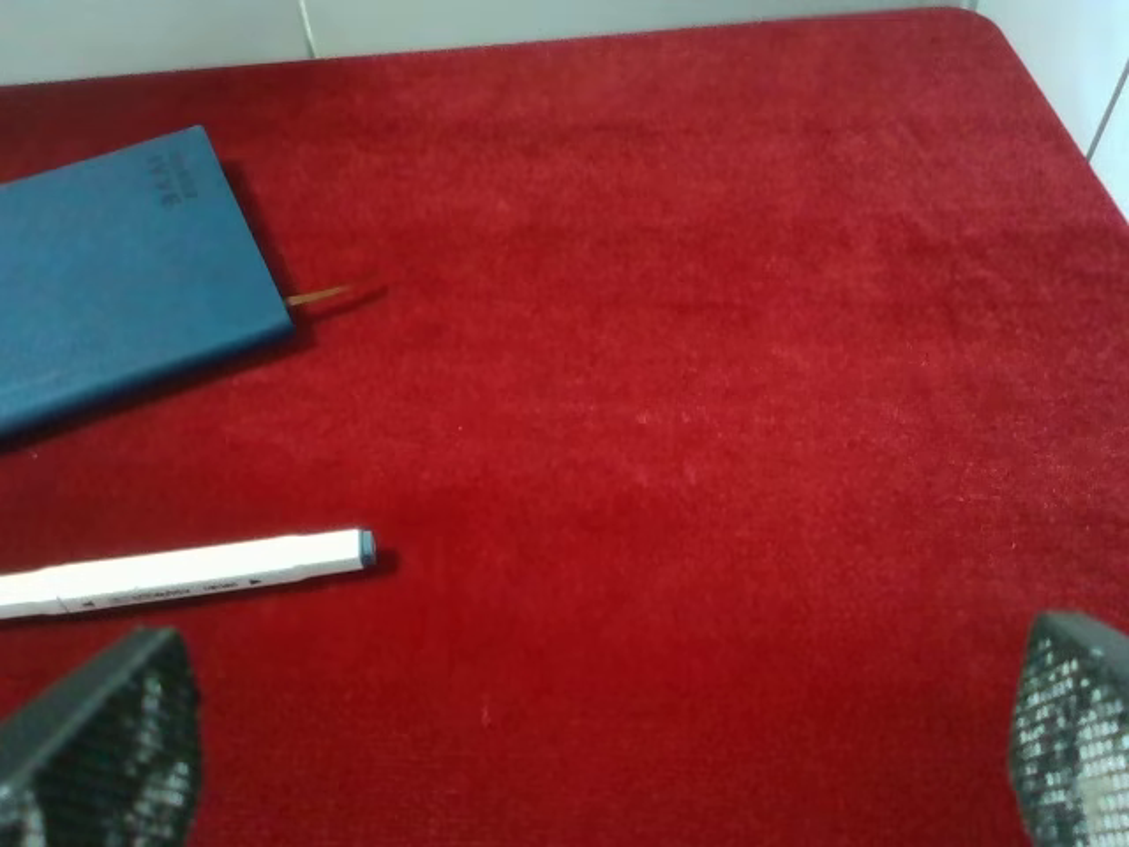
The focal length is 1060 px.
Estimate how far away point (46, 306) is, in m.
0.494
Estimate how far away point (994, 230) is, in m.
0.541
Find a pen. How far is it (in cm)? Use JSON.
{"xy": [108, 583], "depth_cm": 40.2}
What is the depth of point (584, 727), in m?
0.377
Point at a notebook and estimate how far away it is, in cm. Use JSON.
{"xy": [134, 277], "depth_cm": 50.5}
